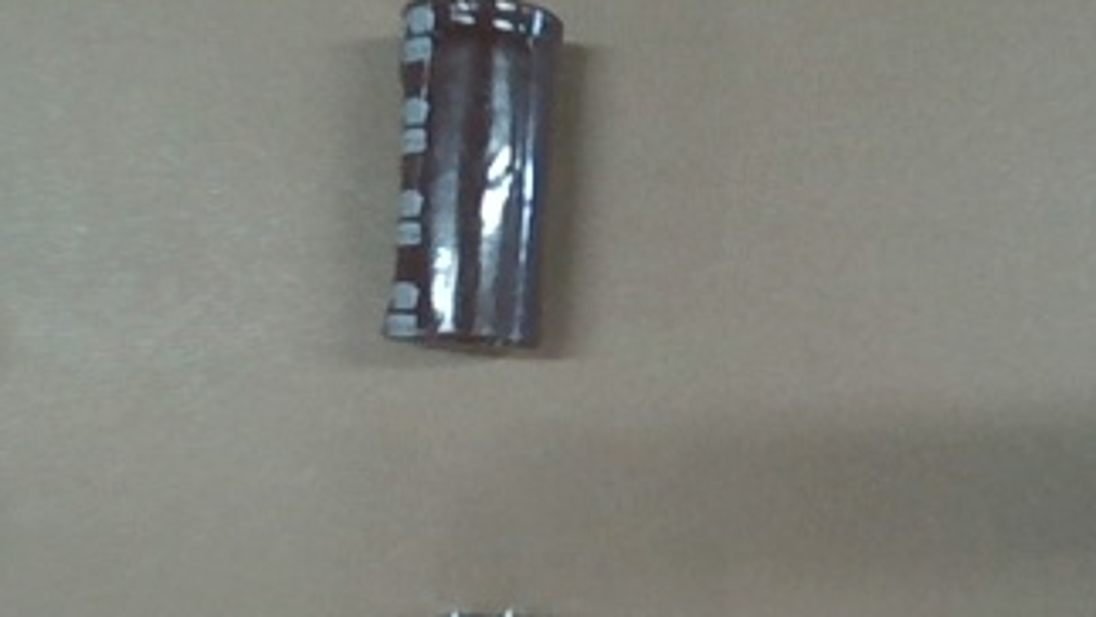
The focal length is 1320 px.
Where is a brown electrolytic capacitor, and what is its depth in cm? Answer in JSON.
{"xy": [483, 55], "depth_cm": 22.9}
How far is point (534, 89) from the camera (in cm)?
23.4
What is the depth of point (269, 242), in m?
0.257
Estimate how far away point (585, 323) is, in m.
0.261
